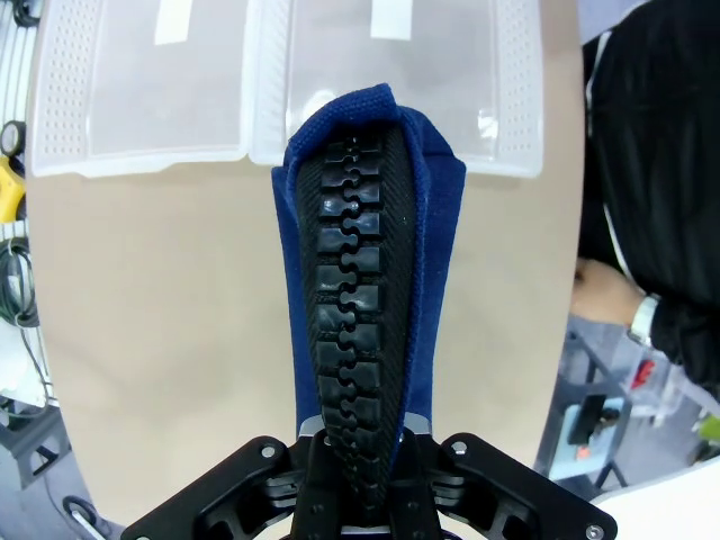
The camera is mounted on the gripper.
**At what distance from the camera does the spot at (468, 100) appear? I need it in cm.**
33.0

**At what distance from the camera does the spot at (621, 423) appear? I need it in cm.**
94.6

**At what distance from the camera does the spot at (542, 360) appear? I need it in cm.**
39.0

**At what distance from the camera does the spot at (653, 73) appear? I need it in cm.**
28.7

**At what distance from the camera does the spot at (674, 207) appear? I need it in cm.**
29.9

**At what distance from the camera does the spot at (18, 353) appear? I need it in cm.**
50.0

